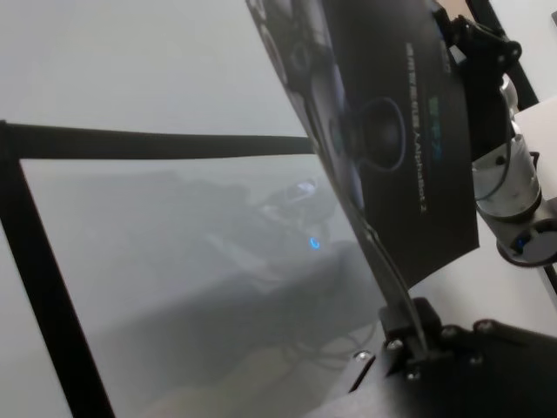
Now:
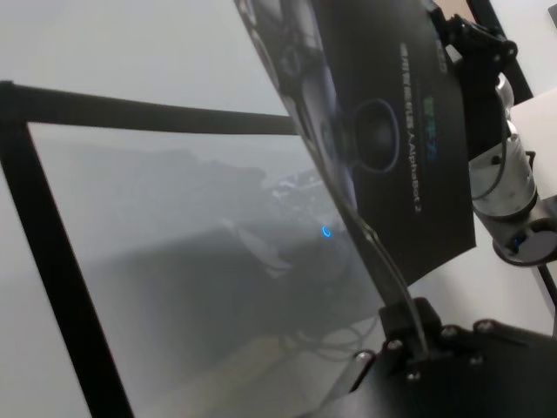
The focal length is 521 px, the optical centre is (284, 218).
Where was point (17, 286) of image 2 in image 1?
[11, 321]
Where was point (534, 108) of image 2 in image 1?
[539, 113]
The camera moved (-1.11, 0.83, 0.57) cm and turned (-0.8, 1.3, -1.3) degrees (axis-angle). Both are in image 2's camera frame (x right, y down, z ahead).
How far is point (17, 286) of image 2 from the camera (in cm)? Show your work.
In image 1: (11, 321)
Lens distortion: small
Without the rotation = (11, 321) rotated by (0.8, -1.3, 1.3) degrees = (-6, 308)
Parallax in x = -6 − 17 = -23 px
Pixels from centre = -6 − 284 = -290 px
Depth = (focal length × move right − pixels from centre × move ahead) ÷ parallax = (521 × (-1.11) − (-290) × 0.57) ÷ (-23) = (-578.31 − (-165.3)) ÷ (-23) = -413.01 ÷ (-23) = 18.0 cm
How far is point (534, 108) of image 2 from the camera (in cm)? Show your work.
In image 1: (539, 113)
Lens distortion: small
Without the rotation = (539, 113) rotated by (0.8, -1.3, 1.3) degrees = (528, 112)
Parallax in x = 528 − 534 = -6 px, too small to triangulate
Depth by eye ≈ 109.0 cm
